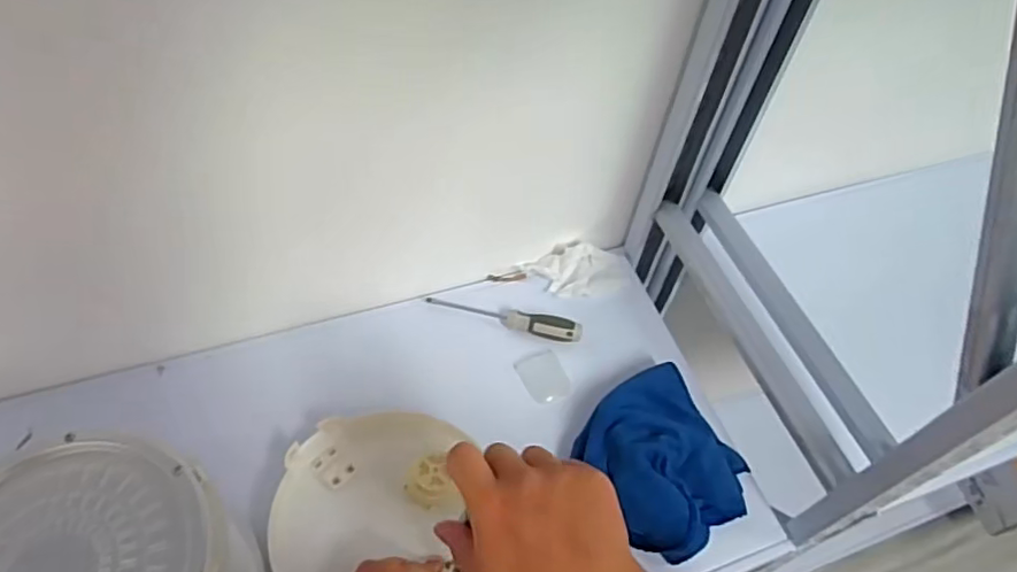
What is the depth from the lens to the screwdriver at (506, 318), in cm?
77.9
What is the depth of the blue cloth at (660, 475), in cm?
66.4
